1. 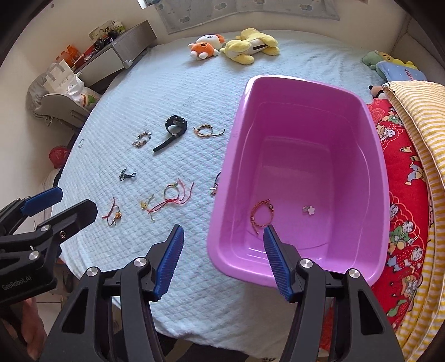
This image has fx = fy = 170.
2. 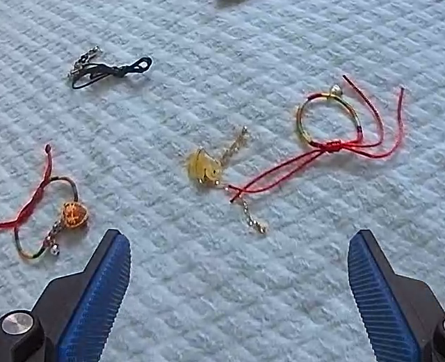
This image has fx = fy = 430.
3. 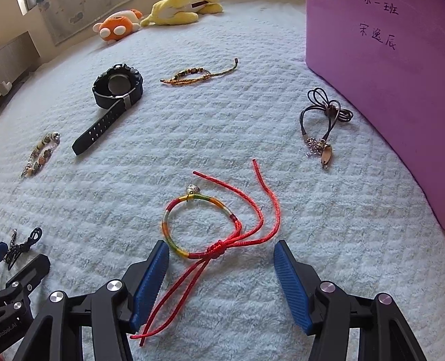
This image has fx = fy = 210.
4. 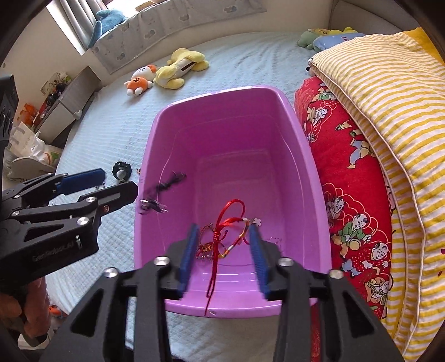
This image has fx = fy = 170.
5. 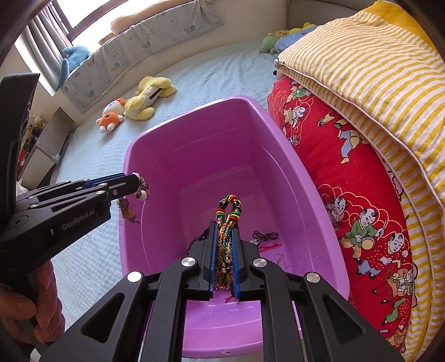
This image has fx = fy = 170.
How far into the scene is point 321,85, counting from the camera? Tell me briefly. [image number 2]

Measured from the camera, point 321,85 is 30.8 centimeters away.

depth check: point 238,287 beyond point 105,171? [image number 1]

Nope.

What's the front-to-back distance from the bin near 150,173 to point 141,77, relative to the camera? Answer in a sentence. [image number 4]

Measured from the camera, point 141,77 sits behind the bin near 150,173 by 36.5 centimeters.

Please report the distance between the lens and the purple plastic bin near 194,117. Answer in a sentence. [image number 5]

The z-distance from the camera to the purple plastic bin near 194,117 is 28.1 centimeters.

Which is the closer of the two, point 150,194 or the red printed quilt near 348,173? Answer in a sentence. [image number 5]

Of point 150,194 and the red printed quilt near 348,173, the one in front from the camera's view is the red printed quilt near 348,173.

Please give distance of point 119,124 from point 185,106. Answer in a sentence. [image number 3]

The real-world distance between point 119,124 and point 185,106 is approximately 7.5 centimeters.

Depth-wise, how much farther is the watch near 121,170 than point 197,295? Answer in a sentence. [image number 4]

The range offset of the watch near 121,170 beyond point 197,295 is 31.2 centimeters.

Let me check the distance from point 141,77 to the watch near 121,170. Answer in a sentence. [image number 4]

The distance from point 141,77 to the watch near 121,170 is 49.4 centimeters.

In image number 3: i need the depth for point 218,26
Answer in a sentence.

Relative to the camera, point 218,26 sits at a depth of 40.5 centimeters.

